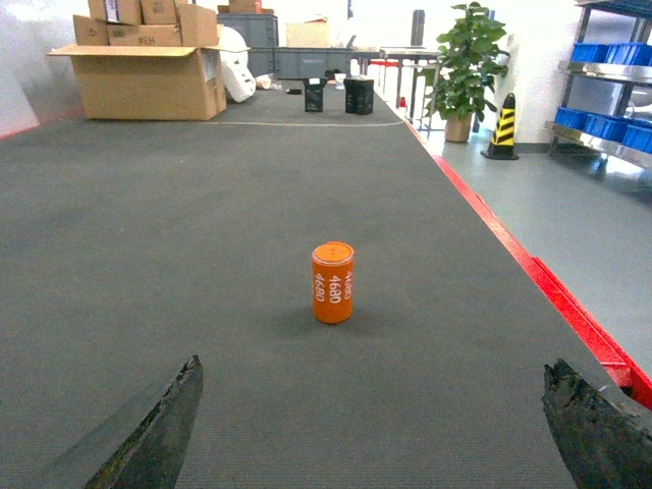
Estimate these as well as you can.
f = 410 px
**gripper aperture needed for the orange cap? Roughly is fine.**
4 cm

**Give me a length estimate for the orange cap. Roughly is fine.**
9 cm

